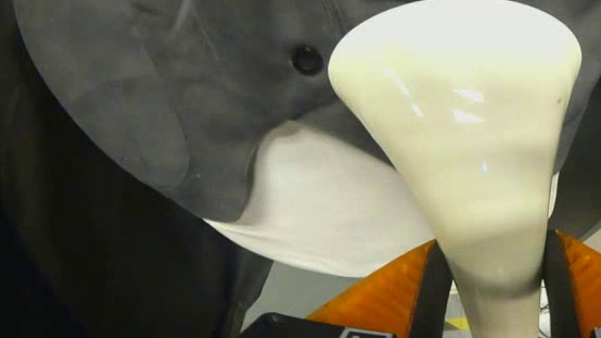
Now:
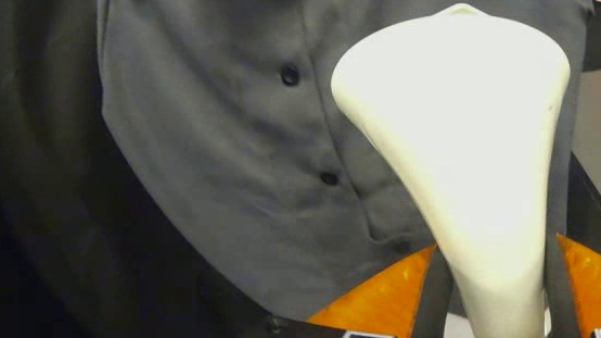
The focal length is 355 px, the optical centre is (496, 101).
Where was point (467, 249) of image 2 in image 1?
moved
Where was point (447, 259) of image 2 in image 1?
moved
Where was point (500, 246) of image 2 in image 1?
moved
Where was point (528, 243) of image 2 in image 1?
moved
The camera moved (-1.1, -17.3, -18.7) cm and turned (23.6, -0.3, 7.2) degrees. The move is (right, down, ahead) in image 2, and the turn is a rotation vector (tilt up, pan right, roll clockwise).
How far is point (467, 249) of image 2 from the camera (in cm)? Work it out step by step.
In image 1: it moved, so can't triangulate
Estimated depth ≈ 12.0 cm
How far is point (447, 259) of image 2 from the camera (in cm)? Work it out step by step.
In image 1: it moved, so can't triangulate
Estimated depth ≈ 12.5 cm
